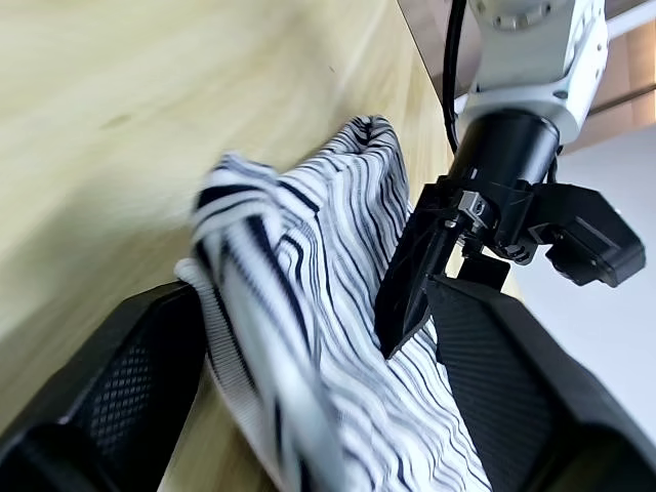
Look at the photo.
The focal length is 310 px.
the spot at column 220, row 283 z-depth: 7.6 cm
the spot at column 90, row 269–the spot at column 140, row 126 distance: 5.3 cm
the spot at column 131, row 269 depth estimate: 9.0 cm
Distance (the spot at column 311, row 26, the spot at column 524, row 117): 16.0 cm
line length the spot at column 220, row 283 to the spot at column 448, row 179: 13.9 cm
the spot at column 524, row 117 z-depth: 16.2 cm
